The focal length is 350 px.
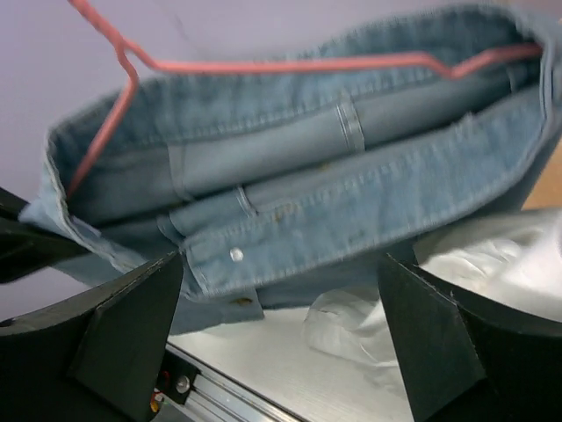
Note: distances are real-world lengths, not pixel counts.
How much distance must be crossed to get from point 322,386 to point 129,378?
0.504 m

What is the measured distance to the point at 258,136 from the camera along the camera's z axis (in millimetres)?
211

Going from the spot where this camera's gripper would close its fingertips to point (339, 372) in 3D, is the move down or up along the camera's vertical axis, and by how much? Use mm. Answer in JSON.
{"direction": "down", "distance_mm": 232}

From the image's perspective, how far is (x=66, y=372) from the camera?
0.070 m

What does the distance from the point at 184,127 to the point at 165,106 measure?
16mm

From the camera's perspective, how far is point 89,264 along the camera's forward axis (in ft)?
0.951

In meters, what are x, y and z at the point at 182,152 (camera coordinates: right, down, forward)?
(-0.061, -0.036, 0.219)

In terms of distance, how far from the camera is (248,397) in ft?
1.912

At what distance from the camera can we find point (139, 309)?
0.344 ft

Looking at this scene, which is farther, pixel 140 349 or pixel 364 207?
pixel 364 207

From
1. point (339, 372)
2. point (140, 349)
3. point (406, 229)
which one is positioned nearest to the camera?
point (140, 349)

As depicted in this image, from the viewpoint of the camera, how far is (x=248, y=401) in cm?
58.1

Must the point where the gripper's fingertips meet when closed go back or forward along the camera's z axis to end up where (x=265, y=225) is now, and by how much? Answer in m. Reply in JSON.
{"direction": "forward", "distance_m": 0.063}

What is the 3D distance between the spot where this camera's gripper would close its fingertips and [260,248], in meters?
0.065

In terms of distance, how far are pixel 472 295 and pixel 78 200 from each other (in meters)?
0.222

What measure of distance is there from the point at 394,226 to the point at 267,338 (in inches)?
18.75

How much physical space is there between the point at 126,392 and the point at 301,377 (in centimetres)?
51.2

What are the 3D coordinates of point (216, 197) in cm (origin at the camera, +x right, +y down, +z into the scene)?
(-4.1, -0.8, 22.9)

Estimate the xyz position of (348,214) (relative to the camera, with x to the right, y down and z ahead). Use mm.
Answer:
(40, 3, 202)

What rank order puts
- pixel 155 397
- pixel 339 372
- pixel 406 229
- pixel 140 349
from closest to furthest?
pixel 140 349 → pixel 406 229 → pixel 339 372 → pixel 155 397

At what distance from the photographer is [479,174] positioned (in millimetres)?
182

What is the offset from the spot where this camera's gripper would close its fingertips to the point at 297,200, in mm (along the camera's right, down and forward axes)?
(14, -25, 61)

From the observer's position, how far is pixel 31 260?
0.258 m

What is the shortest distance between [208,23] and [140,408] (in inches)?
37.61

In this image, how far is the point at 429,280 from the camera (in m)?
0.104

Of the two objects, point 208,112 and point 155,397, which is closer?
point 208,112

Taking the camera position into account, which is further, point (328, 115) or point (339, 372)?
point (339, 372)
